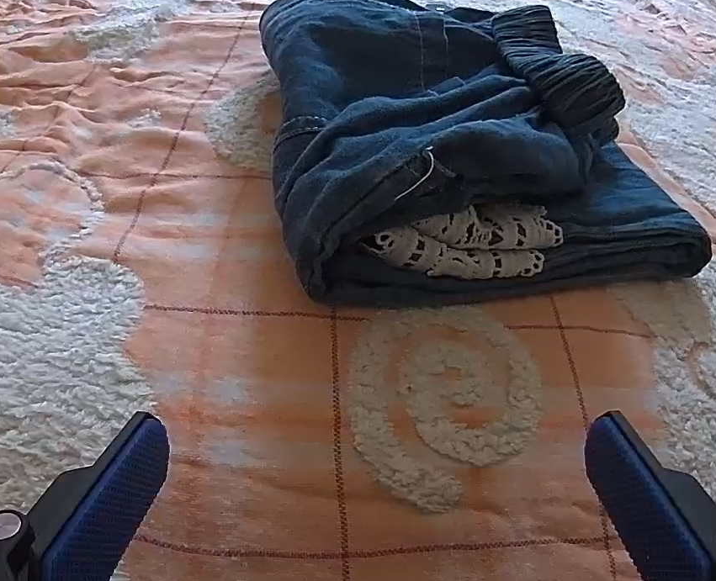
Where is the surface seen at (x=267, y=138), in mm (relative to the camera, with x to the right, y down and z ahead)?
(-44, -72, 237)

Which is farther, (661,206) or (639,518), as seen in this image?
(661,206)

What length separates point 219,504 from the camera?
12.8 cm

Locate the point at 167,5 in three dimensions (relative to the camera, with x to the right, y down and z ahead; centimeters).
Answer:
(-14.1, -20.7, 32.0)

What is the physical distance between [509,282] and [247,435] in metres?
0.106

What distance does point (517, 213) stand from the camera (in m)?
0.182

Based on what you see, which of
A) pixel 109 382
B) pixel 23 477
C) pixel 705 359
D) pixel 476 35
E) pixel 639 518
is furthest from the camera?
pixel 476 35

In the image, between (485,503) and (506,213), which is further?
(506,213)

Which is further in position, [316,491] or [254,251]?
[254,251]

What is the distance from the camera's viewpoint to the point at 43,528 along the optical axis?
66mm

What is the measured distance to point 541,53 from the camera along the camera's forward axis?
0.209 m

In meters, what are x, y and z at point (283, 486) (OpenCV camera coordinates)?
(-0.021, 0.053, 0.133)

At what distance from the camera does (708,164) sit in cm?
28.7

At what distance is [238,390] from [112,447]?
0.060 metres

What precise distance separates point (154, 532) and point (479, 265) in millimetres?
134

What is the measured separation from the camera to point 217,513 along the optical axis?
127mm

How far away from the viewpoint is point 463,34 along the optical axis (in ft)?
0.734

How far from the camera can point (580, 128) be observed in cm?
18.7

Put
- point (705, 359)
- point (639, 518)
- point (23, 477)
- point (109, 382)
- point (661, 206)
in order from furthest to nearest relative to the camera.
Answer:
point (661, 206) → point (705, 359) → point (109, 382) → point (23, 477) → point (639, 518)

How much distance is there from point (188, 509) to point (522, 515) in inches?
3.69

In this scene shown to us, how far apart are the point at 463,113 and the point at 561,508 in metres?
0.131

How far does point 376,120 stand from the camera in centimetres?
16.6

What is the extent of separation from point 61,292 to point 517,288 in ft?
0.540
